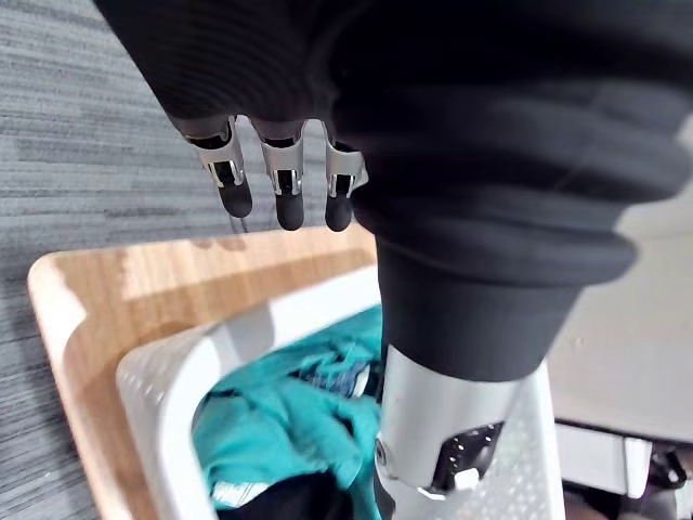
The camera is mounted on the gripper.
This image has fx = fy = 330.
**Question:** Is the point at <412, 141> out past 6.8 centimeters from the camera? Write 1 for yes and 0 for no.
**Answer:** 0

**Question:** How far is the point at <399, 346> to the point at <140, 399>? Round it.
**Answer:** 9 centimeters.

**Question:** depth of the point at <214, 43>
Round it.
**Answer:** 6 centimeters.

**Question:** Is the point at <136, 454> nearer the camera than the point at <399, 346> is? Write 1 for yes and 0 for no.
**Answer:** 0

